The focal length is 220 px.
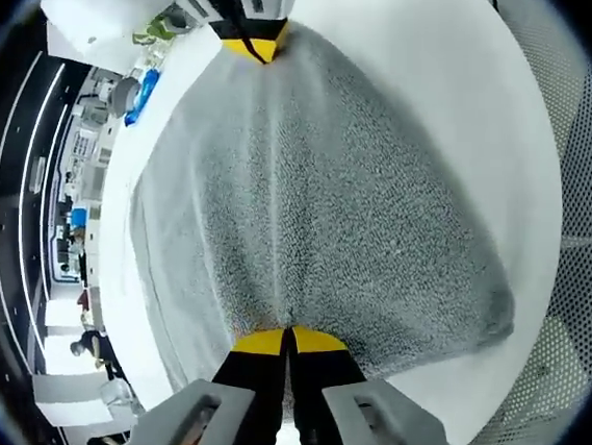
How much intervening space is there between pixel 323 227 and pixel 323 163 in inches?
1.28

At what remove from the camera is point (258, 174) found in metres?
0.13

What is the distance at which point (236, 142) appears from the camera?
0.492ft

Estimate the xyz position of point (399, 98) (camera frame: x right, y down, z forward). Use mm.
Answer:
(56, -68, 97)

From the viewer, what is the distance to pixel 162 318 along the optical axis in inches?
8.03

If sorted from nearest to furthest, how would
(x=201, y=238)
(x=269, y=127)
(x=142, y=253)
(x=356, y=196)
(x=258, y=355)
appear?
(x=258, y=355)
(x=356, y=196)
(x=269, y=127)
(x=201, y=238)
(x=142, y=253)

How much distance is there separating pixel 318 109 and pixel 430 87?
2.63 inches

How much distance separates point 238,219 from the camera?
138 millimetres

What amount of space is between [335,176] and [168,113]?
321mm

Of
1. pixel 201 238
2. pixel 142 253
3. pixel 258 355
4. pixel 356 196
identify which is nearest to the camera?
pixel 258 355

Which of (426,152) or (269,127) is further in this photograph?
(269,127)

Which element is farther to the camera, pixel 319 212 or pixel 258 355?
pixel 319 212

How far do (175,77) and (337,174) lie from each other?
40.8 centimetres

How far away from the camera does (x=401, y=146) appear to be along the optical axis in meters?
0.09

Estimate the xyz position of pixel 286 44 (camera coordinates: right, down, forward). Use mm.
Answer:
(-8, -144, 135)

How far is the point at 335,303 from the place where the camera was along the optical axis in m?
0.10

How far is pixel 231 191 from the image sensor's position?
0.15m

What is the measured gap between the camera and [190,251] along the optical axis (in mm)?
174

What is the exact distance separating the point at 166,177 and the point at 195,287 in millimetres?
133

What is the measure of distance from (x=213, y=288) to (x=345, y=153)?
12.1cm

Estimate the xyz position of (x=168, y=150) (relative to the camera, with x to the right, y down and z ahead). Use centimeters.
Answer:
(-15.5, -8.8, 22.6)

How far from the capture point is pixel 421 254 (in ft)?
0.26

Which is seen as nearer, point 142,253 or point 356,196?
point 356,196
